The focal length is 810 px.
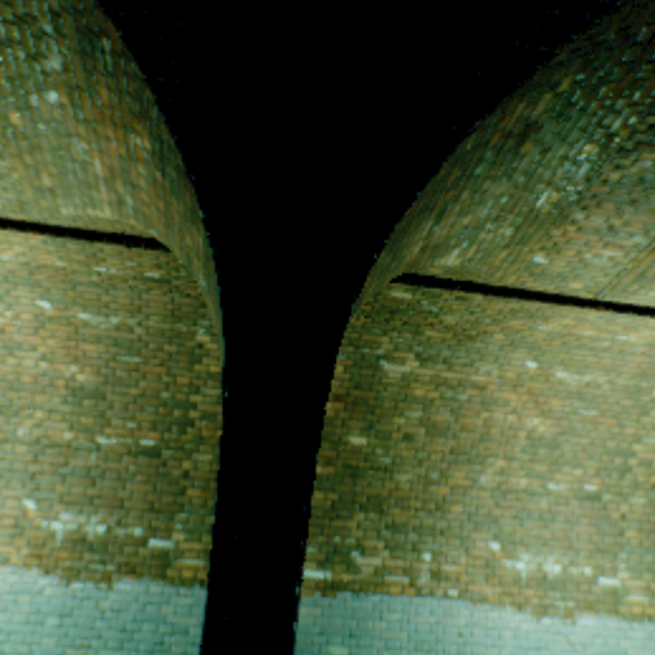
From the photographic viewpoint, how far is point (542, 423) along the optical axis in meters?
8.99

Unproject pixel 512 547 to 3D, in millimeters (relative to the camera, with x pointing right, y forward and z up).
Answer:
(2108, 9051, -2486)

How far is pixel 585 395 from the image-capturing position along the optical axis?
348 inches

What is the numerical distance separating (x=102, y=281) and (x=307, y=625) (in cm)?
411

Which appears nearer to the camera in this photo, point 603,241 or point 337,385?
point 603,241

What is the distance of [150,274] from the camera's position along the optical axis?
743 centimetres

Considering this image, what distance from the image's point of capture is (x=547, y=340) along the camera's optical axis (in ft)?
26.5

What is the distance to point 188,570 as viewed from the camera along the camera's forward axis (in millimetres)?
8571

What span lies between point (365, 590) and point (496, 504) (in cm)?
177

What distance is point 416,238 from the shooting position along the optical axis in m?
5.24

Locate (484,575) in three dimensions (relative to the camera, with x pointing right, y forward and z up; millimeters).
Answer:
(1767, 8930, -2756)

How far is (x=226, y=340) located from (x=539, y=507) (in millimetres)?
6105

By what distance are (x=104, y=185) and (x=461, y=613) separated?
19.4ft

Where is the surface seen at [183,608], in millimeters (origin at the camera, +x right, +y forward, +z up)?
(-1455, 8434, -2888)

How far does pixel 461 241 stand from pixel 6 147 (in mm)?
3391

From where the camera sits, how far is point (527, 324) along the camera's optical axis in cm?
778

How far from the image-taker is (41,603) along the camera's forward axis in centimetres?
829

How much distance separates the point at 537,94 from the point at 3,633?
23.4ft

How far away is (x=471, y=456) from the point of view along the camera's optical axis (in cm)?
906
